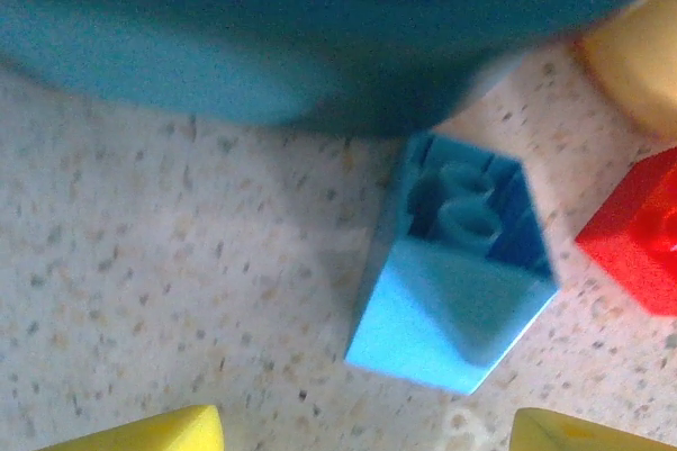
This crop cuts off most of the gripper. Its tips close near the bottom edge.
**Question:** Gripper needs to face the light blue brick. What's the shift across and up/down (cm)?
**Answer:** 1.6 cm right and 3.3 cm up

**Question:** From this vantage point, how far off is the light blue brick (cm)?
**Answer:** about 8.2 cm

